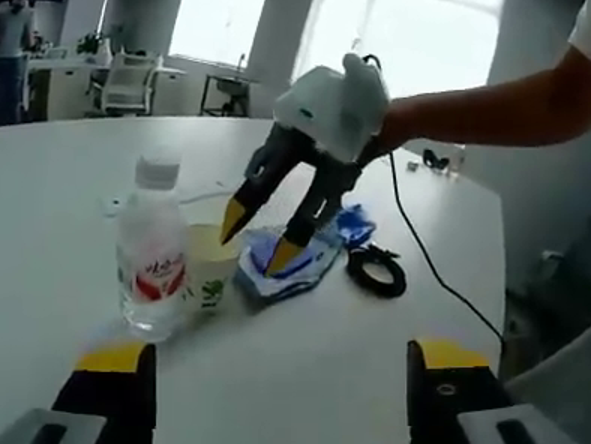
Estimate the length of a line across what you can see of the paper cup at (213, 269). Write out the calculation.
Real span ≈ 9.2 cm
Edges: (212, 310), (215, 225)
Span in the image = √((215 - 212)² + (310 - 225)²) = 85 px
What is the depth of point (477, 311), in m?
0.45
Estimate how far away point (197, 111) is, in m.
3.61
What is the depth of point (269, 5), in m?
2.92
